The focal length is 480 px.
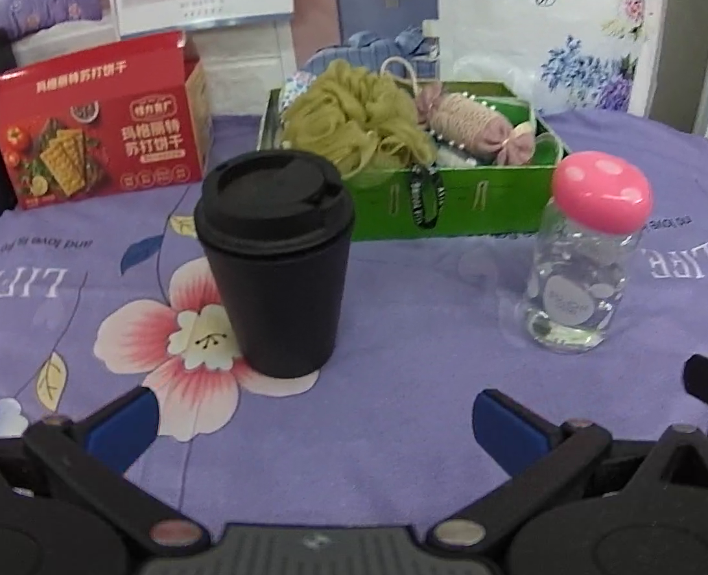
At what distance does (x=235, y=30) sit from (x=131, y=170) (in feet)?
0.676

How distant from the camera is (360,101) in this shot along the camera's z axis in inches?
14.11

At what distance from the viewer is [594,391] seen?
11.09 inches

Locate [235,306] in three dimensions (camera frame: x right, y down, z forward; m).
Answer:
(-0.064, 0.011, 0.258)

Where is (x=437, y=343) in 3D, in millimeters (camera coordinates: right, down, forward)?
(56, 37, 319)

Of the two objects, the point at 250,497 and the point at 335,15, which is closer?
the point at 250,497

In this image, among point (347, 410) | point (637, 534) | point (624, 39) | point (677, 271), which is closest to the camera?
point (637, 534)

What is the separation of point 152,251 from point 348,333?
18.9 centimetres

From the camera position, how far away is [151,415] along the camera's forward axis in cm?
12.3

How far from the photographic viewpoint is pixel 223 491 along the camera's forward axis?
0.230 meters

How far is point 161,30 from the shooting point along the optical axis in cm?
46.3

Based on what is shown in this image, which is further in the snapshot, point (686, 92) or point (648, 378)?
point (686, 92)

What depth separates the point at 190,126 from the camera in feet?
1.444

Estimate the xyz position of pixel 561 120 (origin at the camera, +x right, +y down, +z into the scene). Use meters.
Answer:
(0.279, -0.218, 0.574)

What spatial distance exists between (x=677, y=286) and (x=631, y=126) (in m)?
0.318

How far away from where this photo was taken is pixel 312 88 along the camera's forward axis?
355mm

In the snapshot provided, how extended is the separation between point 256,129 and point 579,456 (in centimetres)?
55.9

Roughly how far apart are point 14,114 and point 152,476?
0.410 metres

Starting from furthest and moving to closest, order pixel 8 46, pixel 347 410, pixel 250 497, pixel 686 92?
pixel 686 92
pixel 8 46
pixel 347 410
pixel 250 497

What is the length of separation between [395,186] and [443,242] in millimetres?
68

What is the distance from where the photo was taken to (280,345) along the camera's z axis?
273 mm

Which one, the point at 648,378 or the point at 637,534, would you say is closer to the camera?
the point at 637,534

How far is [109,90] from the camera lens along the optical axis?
0.404 meters
